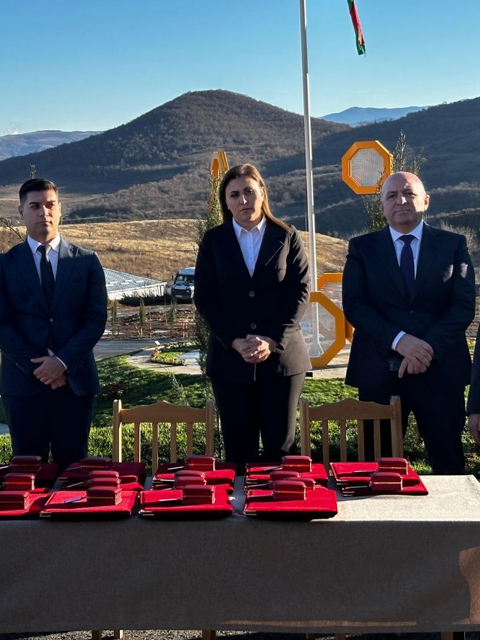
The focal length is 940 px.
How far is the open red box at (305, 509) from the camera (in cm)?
291.6
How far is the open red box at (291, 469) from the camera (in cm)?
342.6
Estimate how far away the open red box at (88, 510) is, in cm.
291.1
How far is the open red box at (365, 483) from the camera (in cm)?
331.2
